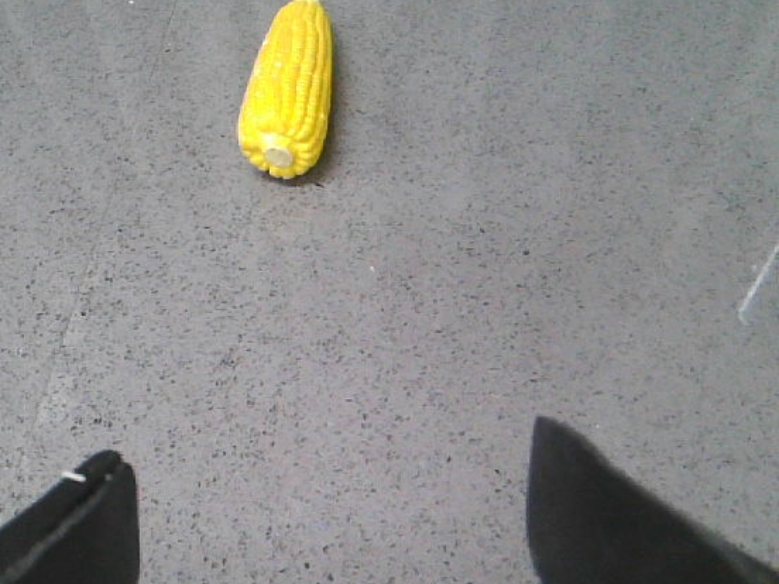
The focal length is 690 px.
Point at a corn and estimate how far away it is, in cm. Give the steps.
Pixel: (281, 129)
Edge pixels: (251, 76), (331, 94)
Span in the image = √((331 − 251)² + (94 − 76)²) = 82 px
Actual span ≈ 4.9 cm
Depth = focal length × actual span / span in the image = 690 × 4.9 / 82 = 41.2 cm
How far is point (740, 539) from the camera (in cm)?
27.5
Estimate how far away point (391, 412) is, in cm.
31.7
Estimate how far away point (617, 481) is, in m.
0.096
